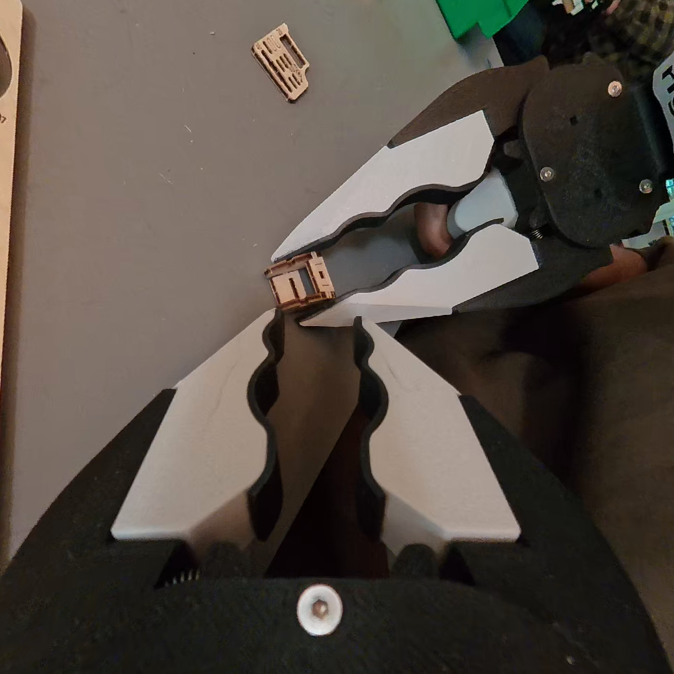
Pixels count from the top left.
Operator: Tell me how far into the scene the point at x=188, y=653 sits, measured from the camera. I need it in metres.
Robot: 0.044 metres or so.
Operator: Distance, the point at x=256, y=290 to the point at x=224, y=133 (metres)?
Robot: They're about 0.069 metres apart.
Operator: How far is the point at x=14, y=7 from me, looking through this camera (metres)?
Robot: Roughly 0.110 metres.
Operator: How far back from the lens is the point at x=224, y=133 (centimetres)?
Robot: I'd estimate 16.1 centimetres.
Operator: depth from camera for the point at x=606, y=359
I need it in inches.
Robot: Somewhere near 7.7 inches.
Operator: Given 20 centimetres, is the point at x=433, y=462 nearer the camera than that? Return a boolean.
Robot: True
